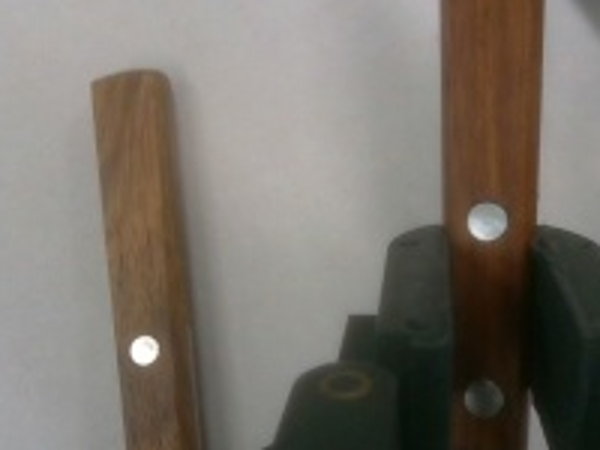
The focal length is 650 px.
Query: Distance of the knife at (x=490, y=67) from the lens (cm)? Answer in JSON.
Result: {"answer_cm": 7.8}
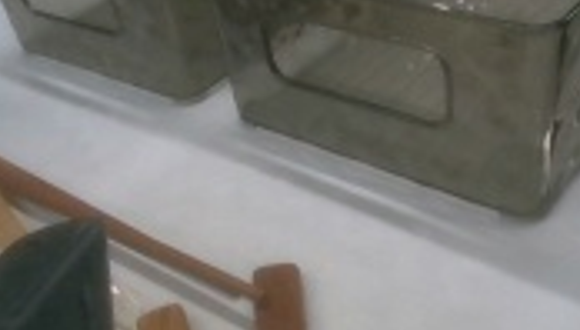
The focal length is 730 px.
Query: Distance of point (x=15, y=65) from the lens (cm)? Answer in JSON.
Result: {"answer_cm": 42.5}
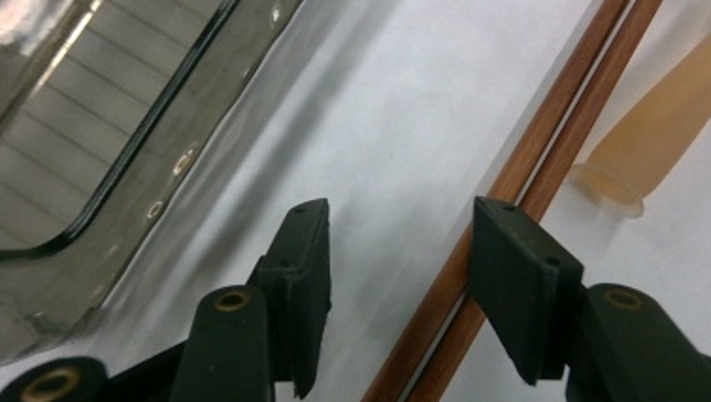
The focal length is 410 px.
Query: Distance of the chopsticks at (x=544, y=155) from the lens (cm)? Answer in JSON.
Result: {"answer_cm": 10.4}
